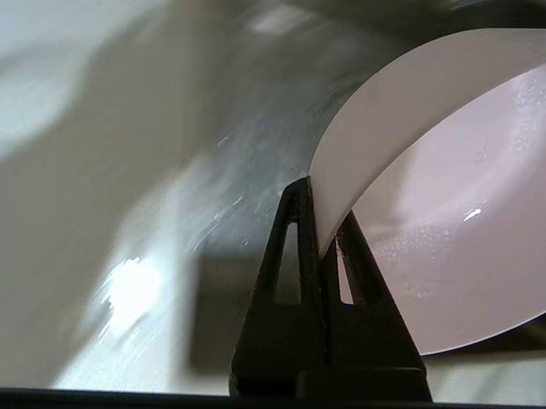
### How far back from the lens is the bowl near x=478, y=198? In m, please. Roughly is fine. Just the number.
0.16

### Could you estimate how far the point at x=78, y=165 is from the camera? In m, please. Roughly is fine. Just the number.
0.26

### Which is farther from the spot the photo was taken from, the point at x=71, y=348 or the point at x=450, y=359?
point at x=450, y=359

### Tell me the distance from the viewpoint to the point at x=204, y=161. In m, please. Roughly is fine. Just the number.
0.29

